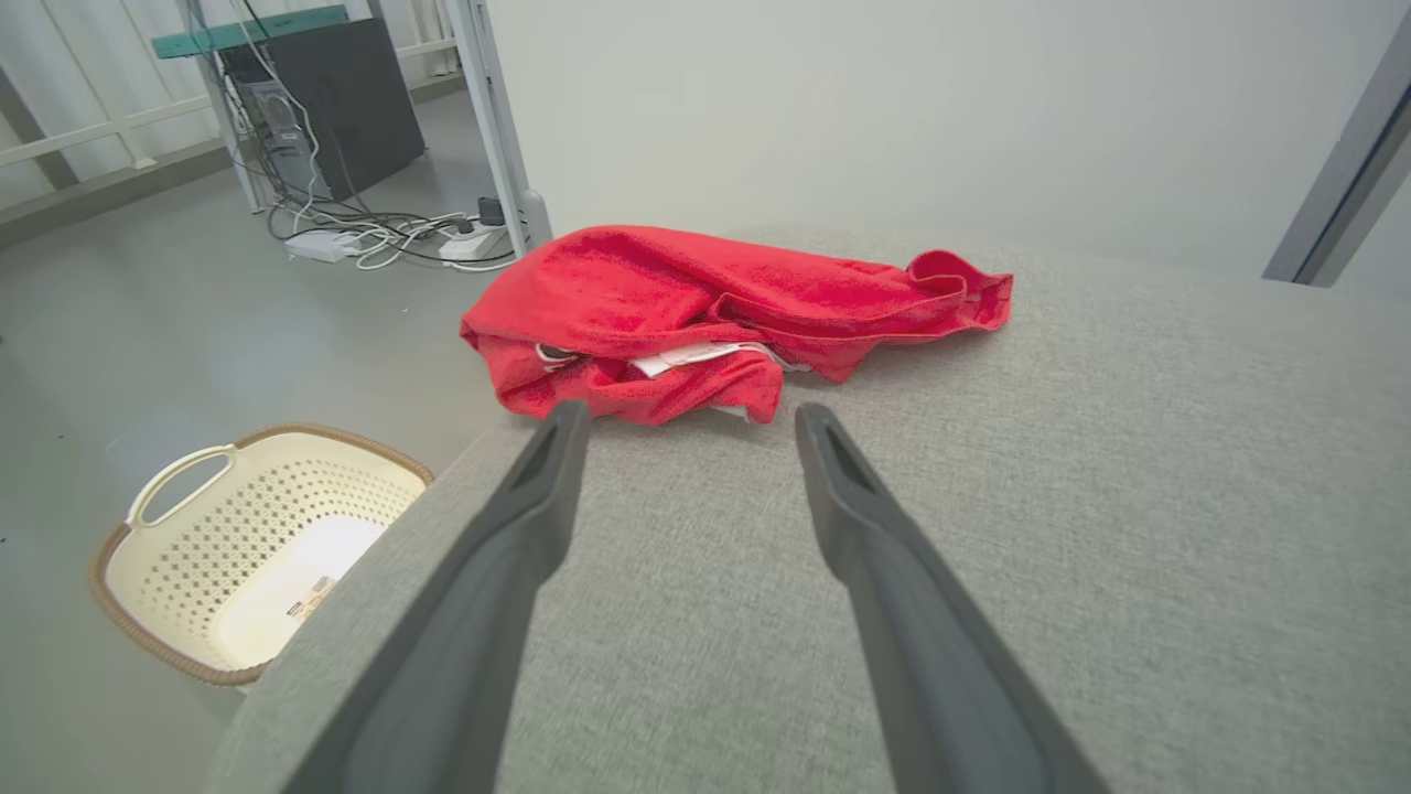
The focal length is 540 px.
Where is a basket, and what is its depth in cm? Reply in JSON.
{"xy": [238, 542], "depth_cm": 60.2}
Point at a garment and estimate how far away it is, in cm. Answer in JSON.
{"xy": [715, 314], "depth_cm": 25.7}
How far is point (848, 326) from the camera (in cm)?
24.9
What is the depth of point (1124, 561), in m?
0.18
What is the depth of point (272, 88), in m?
1.68
